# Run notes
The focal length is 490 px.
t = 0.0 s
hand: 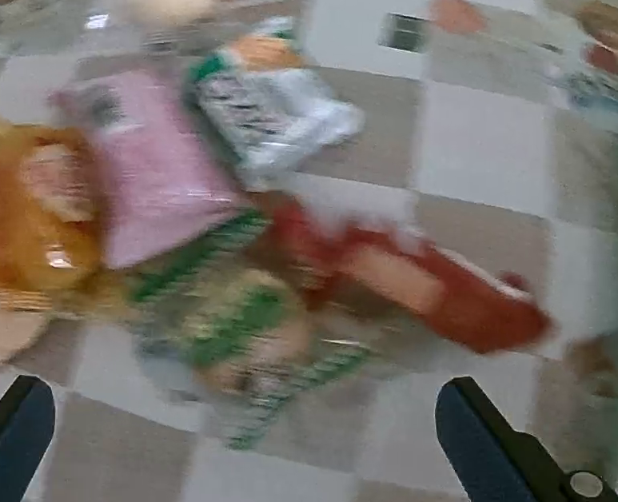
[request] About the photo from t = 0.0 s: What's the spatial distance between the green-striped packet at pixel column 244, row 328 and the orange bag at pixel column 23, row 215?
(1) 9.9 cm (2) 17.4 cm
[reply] (1)
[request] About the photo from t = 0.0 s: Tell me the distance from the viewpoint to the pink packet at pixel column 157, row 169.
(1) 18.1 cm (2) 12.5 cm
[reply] (1)
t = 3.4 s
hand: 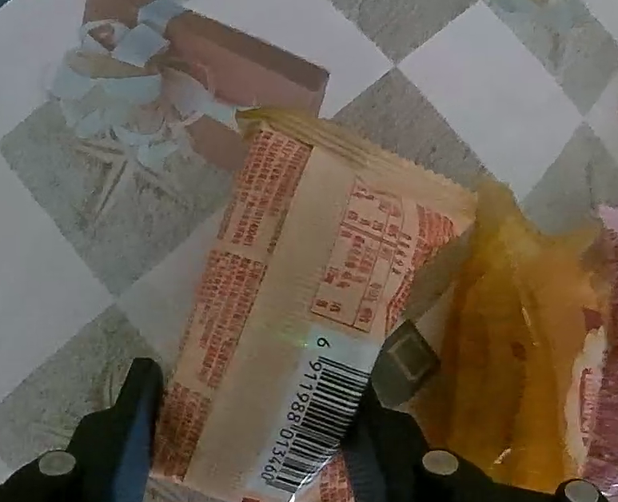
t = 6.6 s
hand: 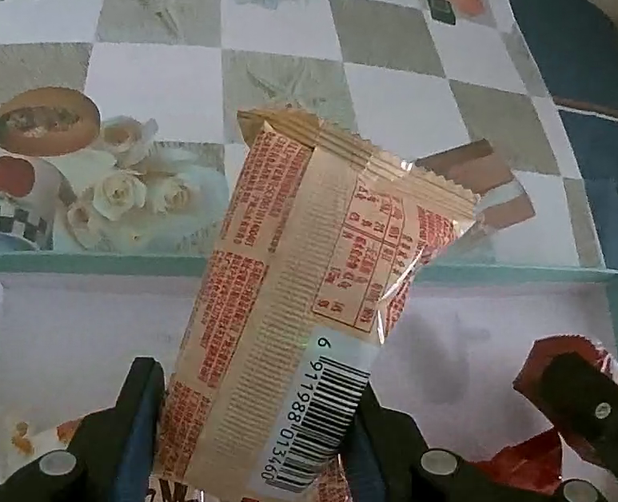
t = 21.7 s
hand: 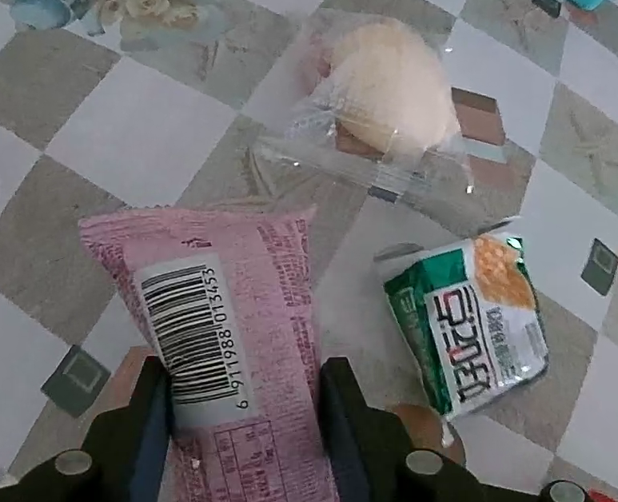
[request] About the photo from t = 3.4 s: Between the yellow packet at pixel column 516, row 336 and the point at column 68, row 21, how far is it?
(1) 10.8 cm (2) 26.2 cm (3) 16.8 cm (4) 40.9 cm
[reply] (3)
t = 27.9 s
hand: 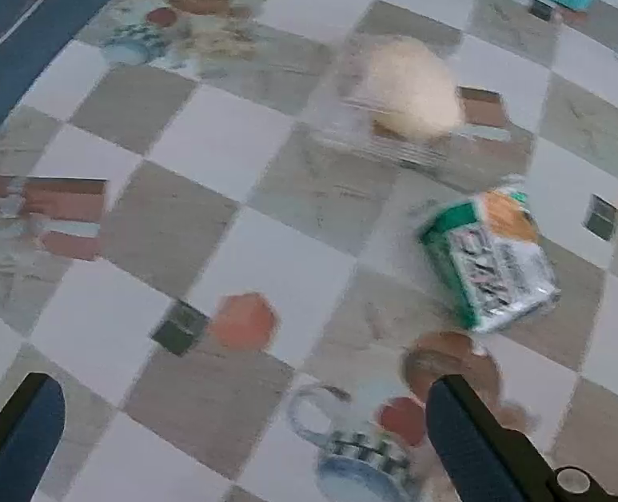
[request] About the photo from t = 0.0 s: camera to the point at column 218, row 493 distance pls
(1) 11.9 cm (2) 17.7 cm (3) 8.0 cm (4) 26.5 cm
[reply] (2)
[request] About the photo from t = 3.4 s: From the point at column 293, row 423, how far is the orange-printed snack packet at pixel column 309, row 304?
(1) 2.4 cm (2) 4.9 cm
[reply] (1)
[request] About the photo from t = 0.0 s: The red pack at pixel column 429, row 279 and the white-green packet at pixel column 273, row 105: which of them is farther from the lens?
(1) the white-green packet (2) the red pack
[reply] (1)
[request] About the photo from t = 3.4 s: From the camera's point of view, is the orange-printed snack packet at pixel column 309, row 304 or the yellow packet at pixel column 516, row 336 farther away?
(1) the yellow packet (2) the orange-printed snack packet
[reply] (1)
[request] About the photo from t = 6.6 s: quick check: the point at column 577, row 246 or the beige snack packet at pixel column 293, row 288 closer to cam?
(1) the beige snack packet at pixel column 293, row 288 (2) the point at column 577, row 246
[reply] (1)
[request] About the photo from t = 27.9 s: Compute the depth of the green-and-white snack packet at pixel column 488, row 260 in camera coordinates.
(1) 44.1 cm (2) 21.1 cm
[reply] (2)
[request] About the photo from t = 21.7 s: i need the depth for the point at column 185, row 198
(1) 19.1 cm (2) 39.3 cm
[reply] (1)
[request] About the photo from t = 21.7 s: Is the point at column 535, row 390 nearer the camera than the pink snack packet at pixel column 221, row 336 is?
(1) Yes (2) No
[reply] (2)
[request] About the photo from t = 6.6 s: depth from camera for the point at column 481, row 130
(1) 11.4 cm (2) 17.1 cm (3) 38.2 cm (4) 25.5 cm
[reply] (4)
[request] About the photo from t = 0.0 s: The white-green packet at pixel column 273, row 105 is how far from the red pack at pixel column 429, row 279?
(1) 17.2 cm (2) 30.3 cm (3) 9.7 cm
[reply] (3)
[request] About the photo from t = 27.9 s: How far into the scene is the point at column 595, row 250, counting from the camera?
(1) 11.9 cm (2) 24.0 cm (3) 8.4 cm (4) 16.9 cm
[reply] (2)
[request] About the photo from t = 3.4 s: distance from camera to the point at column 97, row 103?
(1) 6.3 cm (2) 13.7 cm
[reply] (2)
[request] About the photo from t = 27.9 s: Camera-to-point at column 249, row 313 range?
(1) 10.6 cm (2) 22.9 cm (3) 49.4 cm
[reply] (2)
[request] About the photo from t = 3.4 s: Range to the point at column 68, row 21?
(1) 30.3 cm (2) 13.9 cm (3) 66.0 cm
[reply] (2)
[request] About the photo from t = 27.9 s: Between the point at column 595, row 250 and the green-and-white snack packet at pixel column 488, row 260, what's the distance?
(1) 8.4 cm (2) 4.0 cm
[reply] (1)
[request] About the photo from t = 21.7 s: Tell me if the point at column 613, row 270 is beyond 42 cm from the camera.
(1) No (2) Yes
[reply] (1)
